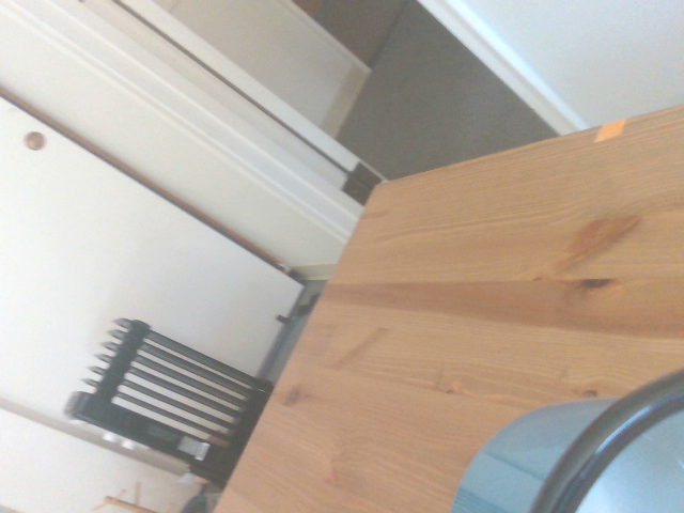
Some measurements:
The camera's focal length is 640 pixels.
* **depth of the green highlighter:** Not in the image
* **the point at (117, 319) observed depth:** 85.5 inches
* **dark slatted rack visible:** 1
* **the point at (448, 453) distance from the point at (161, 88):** 55.0 inches
